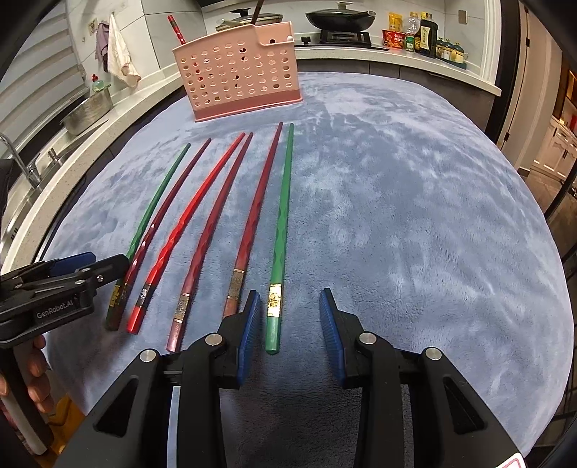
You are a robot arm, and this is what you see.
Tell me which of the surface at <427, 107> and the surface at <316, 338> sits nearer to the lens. the surface at <316, 338>
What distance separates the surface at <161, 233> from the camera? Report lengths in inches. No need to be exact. 7 inches
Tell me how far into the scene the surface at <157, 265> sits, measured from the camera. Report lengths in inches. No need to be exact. 6 inches
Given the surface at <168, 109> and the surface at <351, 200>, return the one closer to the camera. the surface at <351, 200>
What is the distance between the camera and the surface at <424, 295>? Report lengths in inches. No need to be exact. 4 inches
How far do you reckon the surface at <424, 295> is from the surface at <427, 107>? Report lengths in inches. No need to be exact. 13 inches
